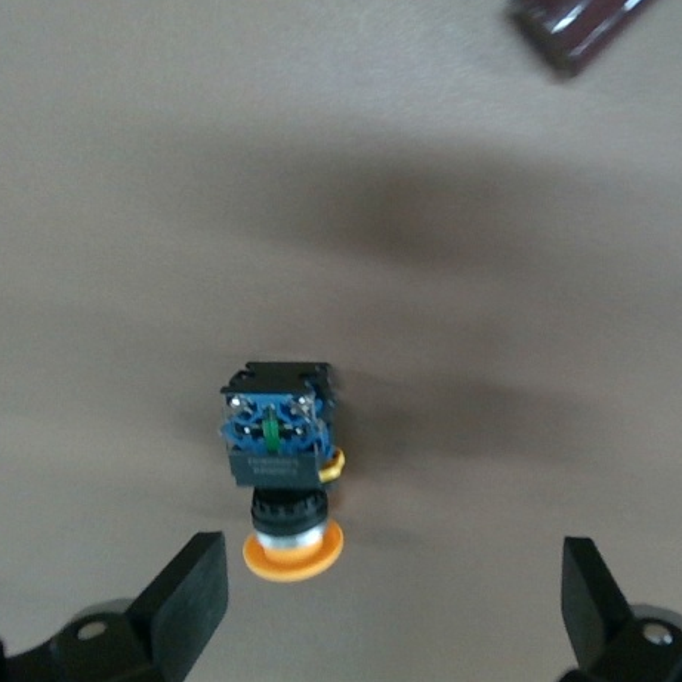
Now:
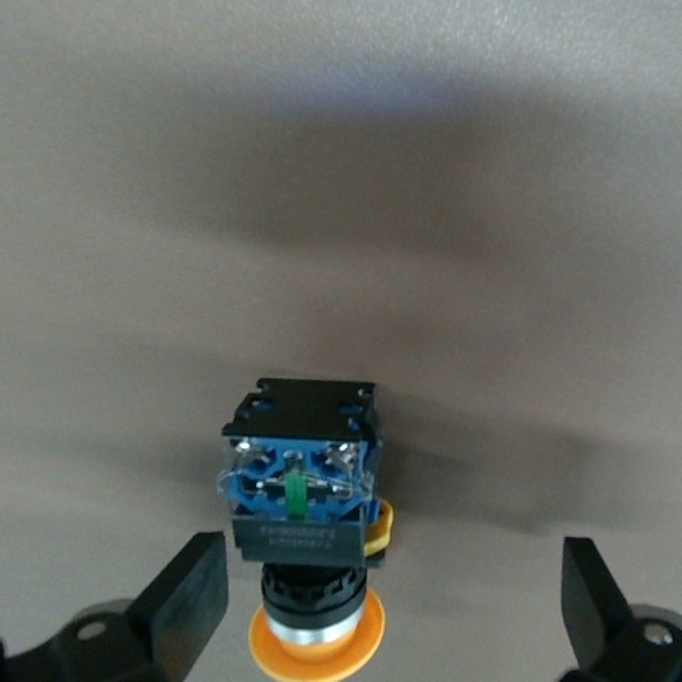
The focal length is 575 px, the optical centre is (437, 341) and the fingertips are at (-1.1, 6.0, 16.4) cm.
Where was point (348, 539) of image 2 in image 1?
[308, 467]
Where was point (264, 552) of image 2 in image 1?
[251, 479]
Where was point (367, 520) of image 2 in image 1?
[322, 454]
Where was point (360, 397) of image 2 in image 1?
[316, 371]
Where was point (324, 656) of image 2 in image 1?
[295, 558]
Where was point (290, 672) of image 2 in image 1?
[271, 569]
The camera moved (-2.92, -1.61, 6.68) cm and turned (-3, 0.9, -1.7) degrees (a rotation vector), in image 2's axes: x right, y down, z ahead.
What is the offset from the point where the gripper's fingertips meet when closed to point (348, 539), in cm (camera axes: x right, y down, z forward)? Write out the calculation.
In image 1: (308, 467)
Lens distortion: small
With the camera's turn undone = (308, 467) rotated by (3, -0.9, 1.7) degrees = (297, 432)
Disparity in y = 432 - 539 = -107 px
Pixels from centre = 432 - 341 = 91 px
Depth = (focal length × move down - pixels from centre × move ahead) / disparity = (575 × (-1.61) - 91 × 6.68) / (-107) = (-925.75 - 607.88) / (-107) = -1533.63 / (-107) = 14.3 cm
Right of the camera = (x - centre x) × depth / focal length = (348 - 437) × 14.3 / 575 = -2.2 cm
Down from the camera = (y - centre y) × depth / focal length = (539 - 341) × 14.3 / 575 = 4.9 cm
Offset = (right, down, depth) - fingertips = (-2.2, 4.9, 14.3) - (-1.1, 6.0, 16.4) = (-1.1, -1.1, -2.1) cm
Between the fingers? maybe
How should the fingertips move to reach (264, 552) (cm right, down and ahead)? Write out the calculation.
In image 1: (251, 479)
Lens distortion: small
With the camera's turn undone = (251, 479) rotated by (3, -0.9, 1.7) degrees = (239, 443)
Disparity in y = 443 - 552 = -109 px
Pixels from centre = 443 - 341 = 102 px
Depth = (focal length × move down - pixels from centre × move ahead) / disparity = (575 × (-1.61) - 102 × 6.68) / (-109) = (-925.75 - 681.36) / (-109) = -1607.11 / (-109) = 14.7 cm
Right of the camera = (x - centre x) × depth / focal length = (264 - 437) × 14.7 / 575 = -4.4 cm
Down from the camera = (y - centre y) × depth / focal length = (552 - 341) × 14.7 / 575 = 5.4 cm
Offset = (right, down, depth) - fingertips = (-4.4, 5.4, 14.7) - (-1.1, 6.0, 16.4) = (-3.3, -0.6, -1.7) cm
Between the fingers? maybe
